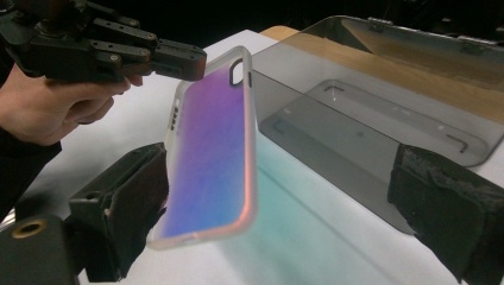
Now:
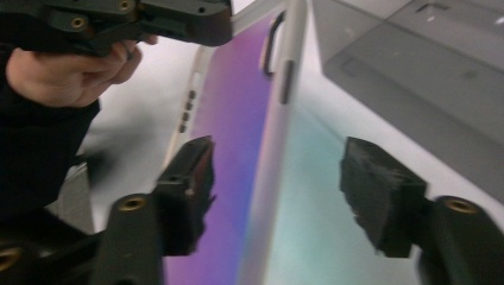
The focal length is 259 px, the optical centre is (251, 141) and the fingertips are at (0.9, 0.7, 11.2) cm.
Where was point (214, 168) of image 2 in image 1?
[168, 179]
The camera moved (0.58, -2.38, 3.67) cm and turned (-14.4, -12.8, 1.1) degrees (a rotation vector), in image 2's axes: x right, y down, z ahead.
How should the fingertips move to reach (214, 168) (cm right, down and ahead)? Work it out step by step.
Same point in image 1: (168, 179)
Lens distortion: small
With the camera's turn undone = (168, 179) rotated by (14.4, 12.8, -1.1) degrees = (229, 114)
Parallax in y = 114 − 168 = -54 px
Pixels from centre = 114 − 141 = -27 px
Depth = (focal length × move down − pixels from centre × move ahead) / parallax = (259 × (-2.38) − (-27) × 3.67) / (-54) = (-616.42 − (-99.09)) / (-54) = -517.33 / (-54) = 9.6 cm
Right of the camera = (x − centre x) × depth / focal length = (214 − 251) × 9.6 / 259 = -1.4 cm
Down from the camera = (y − centre y) × depth / focal length = (168 − 141) × 9.6 / 259 = 1.0 cm
Offset = (right, down, depth) − fingertips = (-1.4, 1.0, 9.6) − (0.9, 0.7, 11.2) = (-2.3, 0.3, -1.6) cm
Is that point where the fingertips would close? maybe
